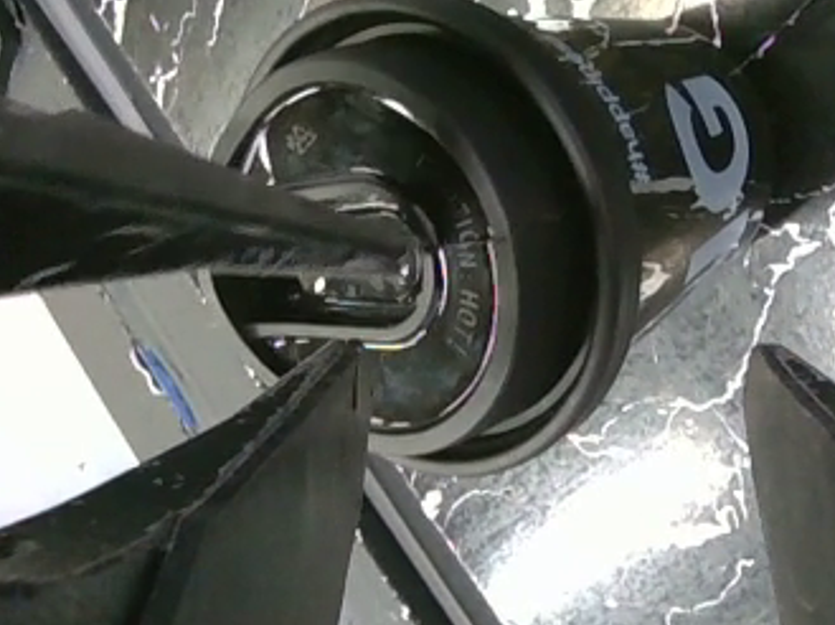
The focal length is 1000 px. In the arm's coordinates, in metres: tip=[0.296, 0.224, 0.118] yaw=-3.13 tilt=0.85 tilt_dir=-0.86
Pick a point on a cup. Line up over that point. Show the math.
Cup: pixel (610, 161)
Spot straight below the gripper: (612, 334)
Offset right in the image ≈ -0.005 m
Offset up in the image ≈ 0.027 m
Image right, in the arm's axes = (cos(yaw), sin(yaw)) = (cos(-3.13), sin(-3.13)) = (-1.000, -0.012)
Image up, in the arm's axes = (-sin(yaw), cos(yaw)) = (0.012, -1.000)
Move = offset right × image right + offset up × image up = -0.005 × (-1.000, -0.012) + 0.027 × (0.012, -1.000) = (0.005, -0.027) m
Target = tip + move = (0.296, 0.224) + (0.005, -0.027) = (0.301, 0.197) m
Length of the move = √(0.005² + (-0.027)²) = 0.027 m
Lined up before the move (within 0.02 m)? 0.027 ≥ 0.02, so no
